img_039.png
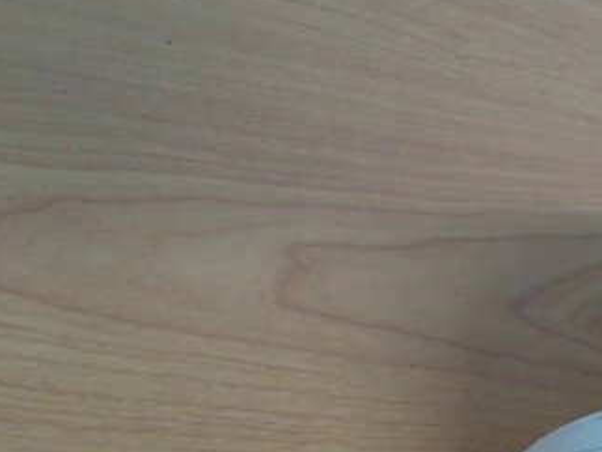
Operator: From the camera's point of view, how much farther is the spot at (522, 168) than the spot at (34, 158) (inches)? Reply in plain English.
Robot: Subtracting the depth of the spot at (34, 158) from that of the spot at (522, 168) gives 2.4 inches.
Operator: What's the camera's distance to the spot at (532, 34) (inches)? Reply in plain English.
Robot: The range from the camera to the spot at (532, 34) is 12.3 inches.
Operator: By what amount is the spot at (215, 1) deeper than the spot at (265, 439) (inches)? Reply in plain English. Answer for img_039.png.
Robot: With the spot at (265, 439) set to zero depth, the spot at (215, 1) sits at 1.8 inches.
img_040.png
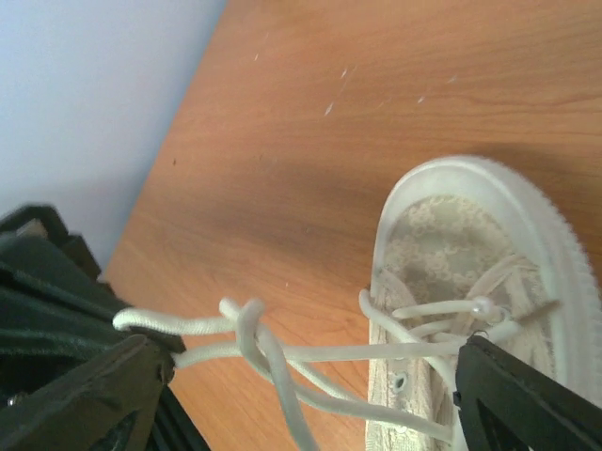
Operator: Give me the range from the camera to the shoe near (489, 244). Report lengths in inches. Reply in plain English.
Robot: The picture puts the shoe near (489, 244) at a depth of 6.5 inches.
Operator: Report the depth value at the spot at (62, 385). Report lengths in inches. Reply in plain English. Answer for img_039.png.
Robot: The z-distance from the camera to the spot at (62, 385) is 8.0 inches.
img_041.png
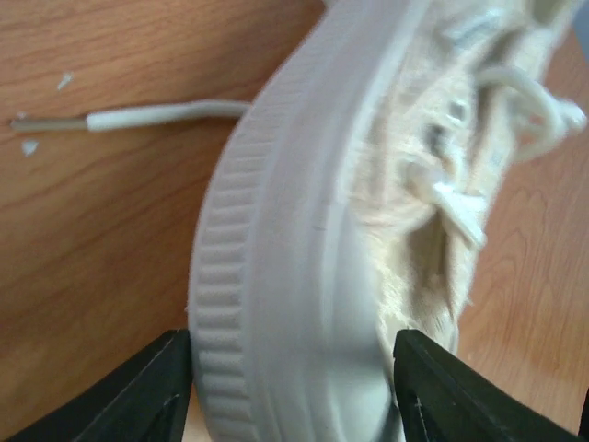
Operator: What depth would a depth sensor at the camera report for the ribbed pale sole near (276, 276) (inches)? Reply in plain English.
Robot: Looking through the camera, the ribbed pale sole near (276, 276) is about 3.3 inches away.
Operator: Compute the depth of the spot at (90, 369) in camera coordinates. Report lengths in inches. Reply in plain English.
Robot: The estimated depth of the spot at (90, 369) from the camera is 4.0 inches.
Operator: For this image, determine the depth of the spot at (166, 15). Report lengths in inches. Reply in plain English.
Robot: The spot at (166, 15) lies at roughly 5.3 inches from the camera.
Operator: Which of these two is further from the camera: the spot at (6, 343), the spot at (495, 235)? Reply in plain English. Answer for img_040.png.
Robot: Of the two, the spot at (6, 343) and the spot at (495, 235), the farther is the spot at (495, 235).
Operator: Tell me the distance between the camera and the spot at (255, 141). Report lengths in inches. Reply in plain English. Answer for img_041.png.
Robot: From where the picture was taken, the spot at (255, 141) is about 3.8 inches away.
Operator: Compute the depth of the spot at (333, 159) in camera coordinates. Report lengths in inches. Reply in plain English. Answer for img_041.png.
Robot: The z-distance from the camera to the spot at (333, 159) is 3.4 inches.
